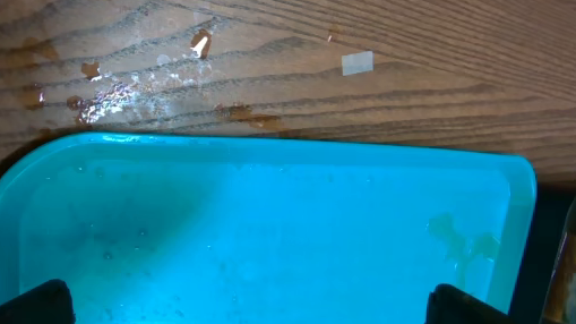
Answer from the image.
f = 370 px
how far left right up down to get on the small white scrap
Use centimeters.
right: 7 cm; up: 3 cm
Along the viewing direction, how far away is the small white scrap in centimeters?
23 cm
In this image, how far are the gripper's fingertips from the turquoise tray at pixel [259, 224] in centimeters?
13 cm
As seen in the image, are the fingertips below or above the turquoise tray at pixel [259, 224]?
below
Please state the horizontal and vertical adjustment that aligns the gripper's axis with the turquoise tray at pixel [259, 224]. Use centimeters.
right: 1 cm; down: 6 cm
